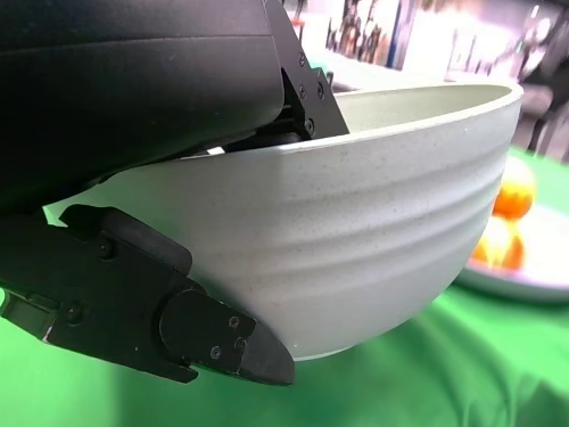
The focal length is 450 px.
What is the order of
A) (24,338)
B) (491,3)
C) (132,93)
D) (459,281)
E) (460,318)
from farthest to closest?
(491,3)
(459,281)
(460,318)
(24,338)
(132,93)

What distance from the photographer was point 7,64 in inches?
2.54

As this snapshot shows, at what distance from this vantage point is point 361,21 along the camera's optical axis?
447.6 cm

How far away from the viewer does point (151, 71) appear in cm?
7.9

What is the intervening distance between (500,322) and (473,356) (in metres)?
0.054

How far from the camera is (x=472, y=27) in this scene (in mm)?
4272

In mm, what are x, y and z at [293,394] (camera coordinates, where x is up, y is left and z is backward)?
(-92, -4, -221)

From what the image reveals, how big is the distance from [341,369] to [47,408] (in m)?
0.146

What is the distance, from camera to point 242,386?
223mm

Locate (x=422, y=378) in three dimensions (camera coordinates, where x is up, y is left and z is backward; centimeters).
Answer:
(-9.1, -7.6, -24.0)

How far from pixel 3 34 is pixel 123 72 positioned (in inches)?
0.67

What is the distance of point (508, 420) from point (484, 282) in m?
0.115

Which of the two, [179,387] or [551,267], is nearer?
[179,387]

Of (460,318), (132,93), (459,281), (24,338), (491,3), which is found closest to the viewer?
(132,93)

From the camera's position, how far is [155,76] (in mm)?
79

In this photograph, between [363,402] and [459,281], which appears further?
[459,281]

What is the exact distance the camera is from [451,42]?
4.391 m

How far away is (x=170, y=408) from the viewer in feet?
0.674

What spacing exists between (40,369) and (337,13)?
1320mm

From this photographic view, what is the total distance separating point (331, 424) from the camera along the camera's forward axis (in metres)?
0.208

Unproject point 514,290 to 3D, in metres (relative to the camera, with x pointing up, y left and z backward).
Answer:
(-0.056, -0.168, -0.317)

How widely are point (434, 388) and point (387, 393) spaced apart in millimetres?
28

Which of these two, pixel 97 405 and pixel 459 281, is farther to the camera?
pixel 459 281
